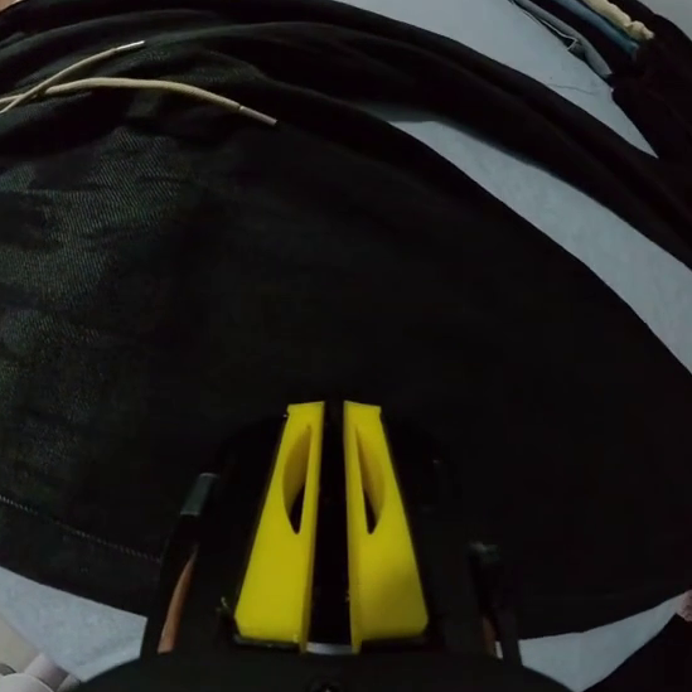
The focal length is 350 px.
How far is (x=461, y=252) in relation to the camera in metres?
0.222

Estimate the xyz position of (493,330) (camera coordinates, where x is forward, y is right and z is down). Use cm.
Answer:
(21.4, 9.2, -1.2)

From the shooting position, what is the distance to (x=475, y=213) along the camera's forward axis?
0.764 ft

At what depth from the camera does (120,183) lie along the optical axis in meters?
0.181

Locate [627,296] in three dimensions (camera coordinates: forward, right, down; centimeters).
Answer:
(27.5, 26.0, -5.8)

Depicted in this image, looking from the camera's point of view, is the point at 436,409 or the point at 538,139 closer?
the point at 436,409

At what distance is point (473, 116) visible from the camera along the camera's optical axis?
259mm

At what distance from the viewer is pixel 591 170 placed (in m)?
0.290

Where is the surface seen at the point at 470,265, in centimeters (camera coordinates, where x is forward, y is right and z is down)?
(22.2, 8.0, -5.4)

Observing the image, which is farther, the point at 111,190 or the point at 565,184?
the point at 565,184

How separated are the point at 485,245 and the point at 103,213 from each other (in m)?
0.239

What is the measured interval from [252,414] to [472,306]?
14.4 cm

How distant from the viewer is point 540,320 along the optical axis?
23.0 cm

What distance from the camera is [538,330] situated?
0.746 ft

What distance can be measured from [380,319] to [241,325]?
0.246 ft

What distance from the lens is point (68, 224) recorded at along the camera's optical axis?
0.559ft

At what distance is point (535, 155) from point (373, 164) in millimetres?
178

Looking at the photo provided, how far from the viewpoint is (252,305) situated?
0.184 meters

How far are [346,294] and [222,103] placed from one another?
14.6cm

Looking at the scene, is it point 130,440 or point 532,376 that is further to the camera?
point 532,376

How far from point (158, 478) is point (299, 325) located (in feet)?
0.352
